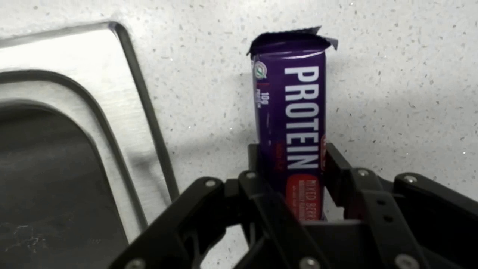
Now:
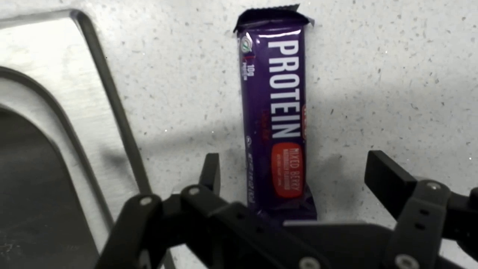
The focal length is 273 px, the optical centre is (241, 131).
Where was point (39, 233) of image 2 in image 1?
[63, 227]
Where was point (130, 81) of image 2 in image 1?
[160, 83]
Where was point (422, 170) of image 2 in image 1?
[421, 163]
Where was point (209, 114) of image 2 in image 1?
[228, 112]
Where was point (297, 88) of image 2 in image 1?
moved
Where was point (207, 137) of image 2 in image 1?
[226, 132]
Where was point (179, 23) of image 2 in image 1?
[202, 33]
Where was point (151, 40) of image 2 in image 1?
[178, 47]
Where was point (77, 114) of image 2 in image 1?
[113, 112]
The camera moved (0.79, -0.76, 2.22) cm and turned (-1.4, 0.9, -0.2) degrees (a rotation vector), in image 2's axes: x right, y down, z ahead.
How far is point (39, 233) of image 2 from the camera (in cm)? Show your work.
Same point in image 1: (63, 227)
Lens distortion: small
With the camera's turn undone = (63, 227) rotated by (1.4, -0.9, 0.2) degrees = (58, 220)
Shift in x = 58 − 39 = 19 px
Pixels from centre = 58 − 241 = -183 px
Depth = (focal length × move right − pixels from centre × move ahead) ÷ shift = (273 × 0.79 − (-183) × 2.22) ÷ 19 = (215.67 − (-406.26)) ÷ 19 = 621.93 ÷ 19 = 32.7 cm
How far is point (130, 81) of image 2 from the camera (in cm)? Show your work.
Same point in image 1: (160, 83)
Lens distortion: small
With the camera's turn undone = (160, 83) rotated by (1.4, -0.9, 0.2) degrees = (155, 76)
Shift in x = 155 − 130 = 25 px
Pixels from centre = 155 − 241 = -86 px
Depth = (focal length × move right − pixels from centre × move ahead) ÷ shift = (273 × 0.79 − (-86) × 2.22) ÷ 25 = (215.67 − (-190.92)) ÷ 25 = 406.59 ÷ 25 = 16.3 cm
